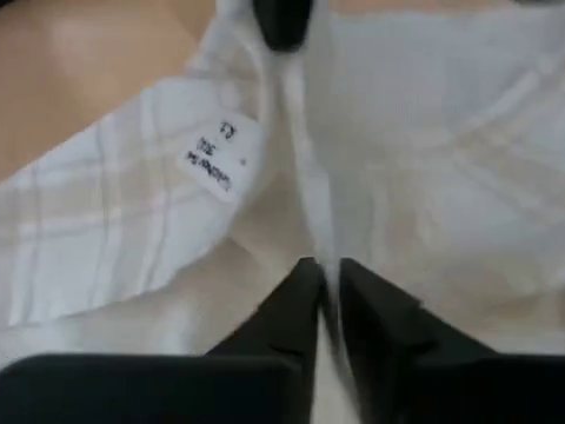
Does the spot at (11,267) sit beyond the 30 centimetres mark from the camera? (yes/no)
no
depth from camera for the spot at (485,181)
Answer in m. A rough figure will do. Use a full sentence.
Measured from the camera, the spot at (485,181) is 0.18 metres away.
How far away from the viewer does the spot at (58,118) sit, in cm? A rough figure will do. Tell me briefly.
The spot at (58,118) is at a depth of 25 centimetres.
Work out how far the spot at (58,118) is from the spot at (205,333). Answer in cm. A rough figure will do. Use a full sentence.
The actual distance between the spot at (58,118) and the spot at (205,333) is close to 18 centimetres.
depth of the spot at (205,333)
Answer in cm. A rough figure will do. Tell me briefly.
The spot at (205,333) sits 18 centimetres from the camera.
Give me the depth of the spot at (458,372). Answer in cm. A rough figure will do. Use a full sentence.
The distance between the lens and the spot at (458,372) is 4 centimetres.
